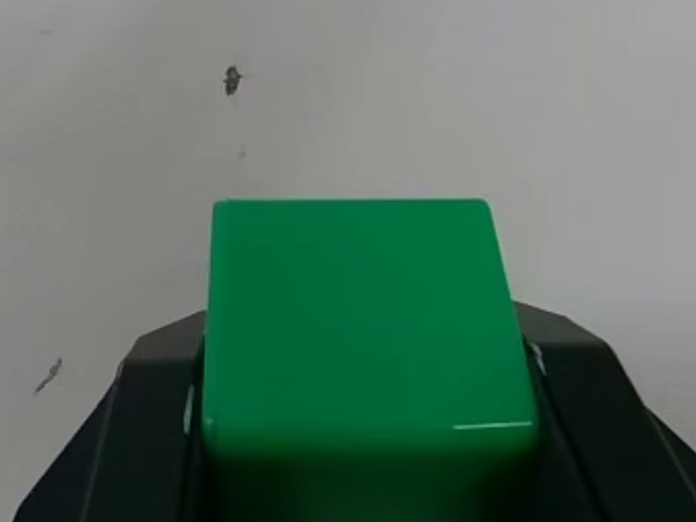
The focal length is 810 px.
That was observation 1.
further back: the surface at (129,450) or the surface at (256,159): The surface at (256,159).
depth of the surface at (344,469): 7.1 centimeters.
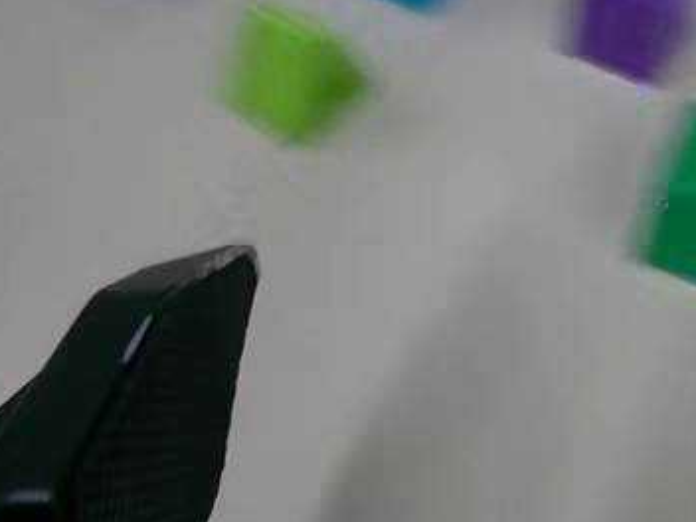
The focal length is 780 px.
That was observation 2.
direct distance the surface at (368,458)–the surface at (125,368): 9.2 centimeters.
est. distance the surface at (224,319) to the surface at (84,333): 2.3 centimeters.
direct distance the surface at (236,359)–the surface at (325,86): 12.4 centimeters.
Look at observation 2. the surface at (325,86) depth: 20.7 centimeters.
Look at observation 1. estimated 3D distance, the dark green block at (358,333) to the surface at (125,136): 8.1 centimeters.
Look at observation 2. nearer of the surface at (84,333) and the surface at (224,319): The surface at (84,333).
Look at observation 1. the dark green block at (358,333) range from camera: 7.3 centimeters.
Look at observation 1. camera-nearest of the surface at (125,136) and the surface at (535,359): The surface at (535,359).
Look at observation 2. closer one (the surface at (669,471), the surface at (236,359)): The surface at (236,359).
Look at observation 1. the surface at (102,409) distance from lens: 6.8 centimeters.
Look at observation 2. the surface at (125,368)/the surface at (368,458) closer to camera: The surface at (125,368).
